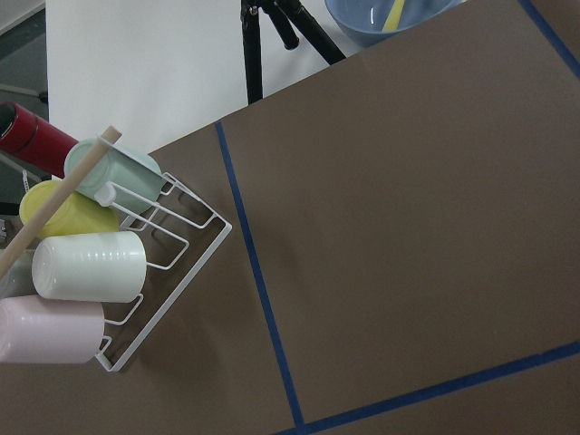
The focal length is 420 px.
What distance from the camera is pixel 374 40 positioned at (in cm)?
54.5

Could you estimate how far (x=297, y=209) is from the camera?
492 mm

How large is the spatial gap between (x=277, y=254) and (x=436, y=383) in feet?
0.686

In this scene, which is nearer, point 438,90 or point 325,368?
point 325,368

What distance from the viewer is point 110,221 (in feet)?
1.443

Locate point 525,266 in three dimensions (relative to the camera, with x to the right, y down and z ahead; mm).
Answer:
(221, 44, 396)

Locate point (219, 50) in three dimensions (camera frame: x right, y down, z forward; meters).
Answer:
(-0.127, -0.304, 0.755)

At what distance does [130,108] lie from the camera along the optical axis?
2.575 feet

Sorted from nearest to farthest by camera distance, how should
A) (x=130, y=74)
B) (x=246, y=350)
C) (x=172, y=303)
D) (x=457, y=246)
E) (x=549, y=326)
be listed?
(x=549, y=326)
(x=457, y=246)
(x=246, y=350)
(x=172, y=303)
(x=130, y=74)

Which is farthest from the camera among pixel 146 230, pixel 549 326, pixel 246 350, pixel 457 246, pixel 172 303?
pixel 146 230

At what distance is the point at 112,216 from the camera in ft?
1.464

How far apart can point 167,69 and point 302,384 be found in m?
0.621

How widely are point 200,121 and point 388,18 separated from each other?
0.338m

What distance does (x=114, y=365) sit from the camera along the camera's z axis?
1.645 ft

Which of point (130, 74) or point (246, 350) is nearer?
point (246, 350)

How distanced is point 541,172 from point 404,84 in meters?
0.179

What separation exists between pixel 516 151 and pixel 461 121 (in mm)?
64

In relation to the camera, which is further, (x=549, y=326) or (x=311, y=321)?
(x=311, y=321)

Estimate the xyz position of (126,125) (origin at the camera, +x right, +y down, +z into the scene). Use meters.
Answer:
(-0.301, -0.173, 0.773)

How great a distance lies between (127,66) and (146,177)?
0.487 meters

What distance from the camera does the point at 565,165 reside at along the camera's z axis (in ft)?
1.347

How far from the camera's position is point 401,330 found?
41.4 cm

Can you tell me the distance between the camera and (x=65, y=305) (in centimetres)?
40.8
